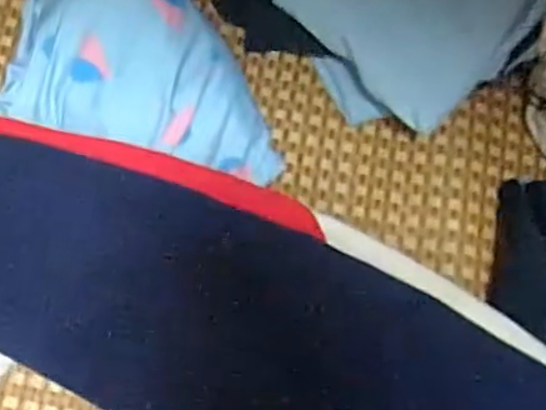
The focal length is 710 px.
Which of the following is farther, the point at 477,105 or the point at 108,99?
the point at 477,105

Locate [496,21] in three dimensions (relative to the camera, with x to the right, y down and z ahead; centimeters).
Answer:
(17.0, -14.3, 57.5)

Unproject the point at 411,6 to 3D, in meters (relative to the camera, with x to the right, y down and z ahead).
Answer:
(0.106, -0.156, 0.574)

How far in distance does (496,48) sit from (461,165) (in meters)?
0.10

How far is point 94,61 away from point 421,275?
0.29 metres

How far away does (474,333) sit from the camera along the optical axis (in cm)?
52.5

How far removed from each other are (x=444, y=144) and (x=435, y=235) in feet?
0.26

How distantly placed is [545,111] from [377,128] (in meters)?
0.14

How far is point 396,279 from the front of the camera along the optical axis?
0.54m

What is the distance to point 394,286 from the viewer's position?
21.23 inches

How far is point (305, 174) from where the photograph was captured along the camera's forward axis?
1.968ft

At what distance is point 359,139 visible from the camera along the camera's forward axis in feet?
2.01

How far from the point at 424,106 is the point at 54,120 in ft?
0.95

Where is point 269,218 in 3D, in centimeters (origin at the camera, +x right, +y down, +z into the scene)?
(-0.5, 1.0, 55.7)

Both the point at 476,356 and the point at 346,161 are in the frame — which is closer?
the point at 476,356

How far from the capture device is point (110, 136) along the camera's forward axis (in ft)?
1.76

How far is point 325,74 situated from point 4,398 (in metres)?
0.37

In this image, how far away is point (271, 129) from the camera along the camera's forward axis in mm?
601

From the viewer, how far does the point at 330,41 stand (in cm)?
57.5

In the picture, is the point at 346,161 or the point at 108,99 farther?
the point at 346,161

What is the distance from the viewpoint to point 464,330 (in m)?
0.53
